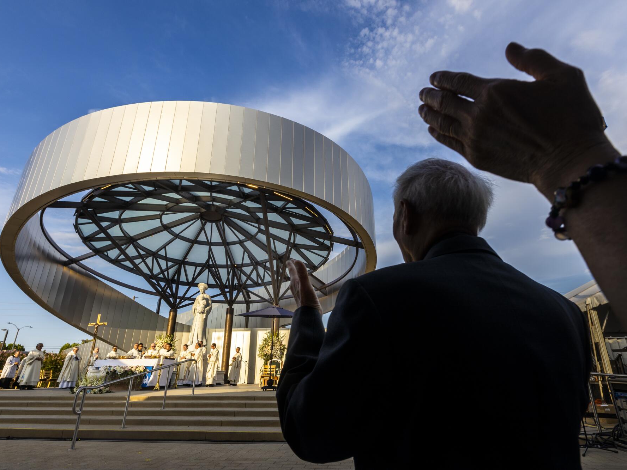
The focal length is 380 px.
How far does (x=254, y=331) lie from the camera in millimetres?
24349

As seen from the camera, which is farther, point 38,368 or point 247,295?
point 247,295

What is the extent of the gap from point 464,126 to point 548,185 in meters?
0.21

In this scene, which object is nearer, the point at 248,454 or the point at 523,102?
the point at 523,102

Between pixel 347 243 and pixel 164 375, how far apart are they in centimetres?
913

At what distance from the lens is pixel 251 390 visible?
524 inches

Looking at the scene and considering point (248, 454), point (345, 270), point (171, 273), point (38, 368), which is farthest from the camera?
point (171, 273)

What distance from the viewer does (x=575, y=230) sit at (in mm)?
504

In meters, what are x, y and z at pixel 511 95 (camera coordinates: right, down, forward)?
(0.33, -0.23, 0.62)

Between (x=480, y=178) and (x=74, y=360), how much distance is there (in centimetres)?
1916

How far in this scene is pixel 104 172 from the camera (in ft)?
38.8

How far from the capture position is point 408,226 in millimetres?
1292

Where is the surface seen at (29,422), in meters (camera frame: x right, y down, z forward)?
(-6.02, 3.99, 8.33)

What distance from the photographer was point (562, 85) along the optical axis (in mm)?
589

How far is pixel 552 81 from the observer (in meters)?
0.60

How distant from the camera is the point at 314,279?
2271 cm

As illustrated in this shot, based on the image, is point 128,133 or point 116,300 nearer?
point 128,133

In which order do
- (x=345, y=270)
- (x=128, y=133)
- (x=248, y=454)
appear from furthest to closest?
(x=345, y=270) > (x=128, y=133) > (x=248, y=454)

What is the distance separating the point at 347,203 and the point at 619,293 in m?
13.4

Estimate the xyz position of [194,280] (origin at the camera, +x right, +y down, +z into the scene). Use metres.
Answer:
(-8.28, 3.18, 26.96)

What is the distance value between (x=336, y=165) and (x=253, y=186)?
3.13 metres

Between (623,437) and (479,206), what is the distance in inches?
270

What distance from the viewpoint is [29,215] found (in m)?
13.6
